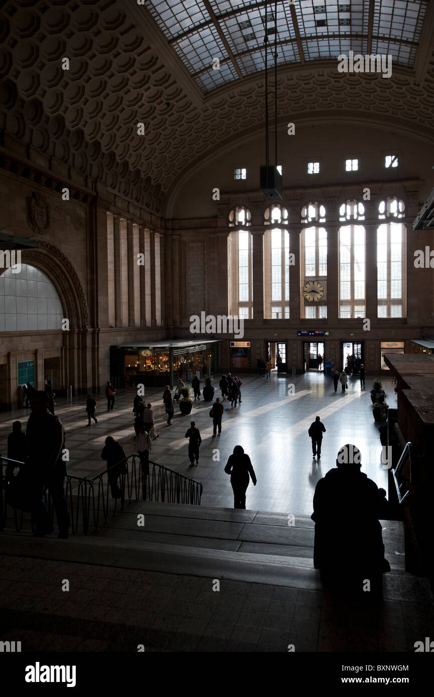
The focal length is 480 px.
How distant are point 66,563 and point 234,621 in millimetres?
1714

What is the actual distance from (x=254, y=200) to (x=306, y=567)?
106 ft

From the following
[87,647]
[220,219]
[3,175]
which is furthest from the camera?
[220,219]

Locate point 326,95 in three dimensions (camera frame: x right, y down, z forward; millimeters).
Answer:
(7074, -16328, 30844)

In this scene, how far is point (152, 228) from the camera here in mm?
33156

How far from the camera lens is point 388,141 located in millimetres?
31734

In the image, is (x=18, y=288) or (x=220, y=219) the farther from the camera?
(x=220, y=219)

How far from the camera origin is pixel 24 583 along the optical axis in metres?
3.83

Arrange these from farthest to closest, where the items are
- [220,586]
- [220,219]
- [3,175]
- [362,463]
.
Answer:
[220,219], [3,175], [362,463], [220,586]

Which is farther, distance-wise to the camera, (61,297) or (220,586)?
(61,297)

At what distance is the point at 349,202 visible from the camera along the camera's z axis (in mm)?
32812

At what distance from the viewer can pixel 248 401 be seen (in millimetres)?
22047

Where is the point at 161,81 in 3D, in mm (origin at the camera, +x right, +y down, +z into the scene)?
(-2918, -14125, 25328)

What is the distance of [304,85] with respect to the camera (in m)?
29.8

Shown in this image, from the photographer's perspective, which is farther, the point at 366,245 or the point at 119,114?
the point at 366,245

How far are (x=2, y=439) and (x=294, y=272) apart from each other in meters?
24.0

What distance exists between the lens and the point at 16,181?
19609 mm

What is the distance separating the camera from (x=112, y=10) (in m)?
19.6

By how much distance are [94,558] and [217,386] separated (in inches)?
898

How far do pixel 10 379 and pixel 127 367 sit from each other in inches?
302

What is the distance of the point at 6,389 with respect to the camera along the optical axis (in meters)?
19.7

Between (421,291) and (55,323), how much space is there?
23.0 meters

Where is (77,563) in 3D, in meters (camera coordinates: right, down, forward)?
(-1.22, 1.87, 4.18)
